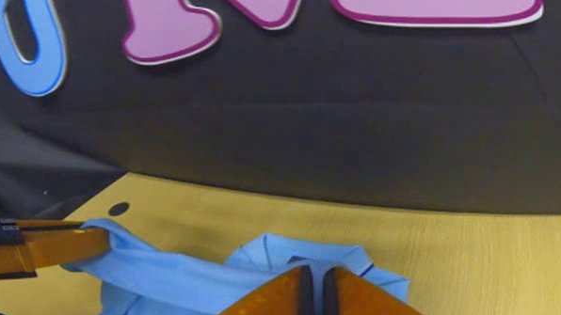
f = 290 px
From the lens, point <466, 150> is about 0.246 metres away.
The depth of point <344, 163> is 0.335 metres.
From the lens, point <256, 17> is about 0.210 metres away.
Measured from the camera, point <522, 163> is 0.224 metres away.
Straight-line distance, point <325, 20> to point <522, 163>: 0.265 metres.
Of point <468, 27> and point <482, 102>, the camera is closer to point <468, 27>.
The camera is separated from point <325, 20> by 0.194 metres.
